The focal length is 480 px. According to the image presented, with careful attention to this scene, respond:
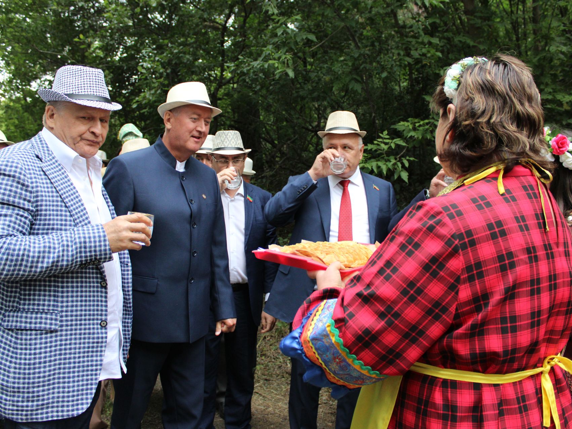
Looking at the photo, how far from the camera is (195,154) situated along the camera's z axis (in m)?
5.17

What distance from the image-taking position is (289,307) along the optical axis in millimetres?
3661

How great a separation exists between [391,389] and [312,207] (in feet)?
7.35

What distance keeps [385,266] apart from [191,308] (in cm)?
186

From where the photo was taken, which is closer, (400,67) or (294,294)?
(294,294)

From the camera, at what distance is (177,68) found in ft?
23.9

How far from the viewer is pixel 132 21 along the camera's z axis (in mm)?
7589

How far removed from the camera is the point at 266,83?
6.62 metres

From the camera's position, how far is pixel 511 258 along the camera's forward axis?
4.65 ft

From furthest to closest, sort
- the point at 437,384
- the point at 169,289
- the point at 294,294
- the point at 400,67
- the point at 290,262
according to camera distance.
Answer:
the point at 400,67 → the point at 294,294 → the point at 169,289 → the point at 290,262 → the point at 437,384

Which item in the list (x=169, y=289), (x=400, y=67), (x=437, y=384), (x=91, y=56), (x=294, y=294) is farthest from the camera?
(x=91, y=56)

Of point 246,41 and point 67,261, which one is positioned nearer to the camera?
point 67,261

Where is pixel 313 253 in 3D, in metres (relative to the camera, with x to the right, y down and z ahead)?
(0.13, 0.18, 2.28)

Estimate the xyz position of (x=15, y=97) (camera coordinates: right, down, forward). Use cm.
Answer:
(-586, -253, 1040)

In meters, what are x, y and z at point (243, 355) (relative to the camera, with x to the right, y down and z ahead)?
(-0.37, 1.22, 4.19)

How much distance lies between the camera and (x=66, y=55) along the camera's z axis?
877 centimetres

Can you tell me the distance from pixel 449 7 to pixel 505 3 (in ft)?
5.06

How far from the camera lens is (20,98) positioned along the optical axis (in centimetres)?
1029

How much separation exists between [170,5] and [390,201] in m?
5.42

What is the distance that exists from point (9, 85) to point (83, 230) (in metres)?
9.74

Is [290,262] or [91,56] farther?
[91,56]

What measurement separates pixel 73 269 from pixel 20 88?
31.7 feet

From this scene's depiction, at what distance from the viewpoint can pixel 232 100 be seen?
803cm
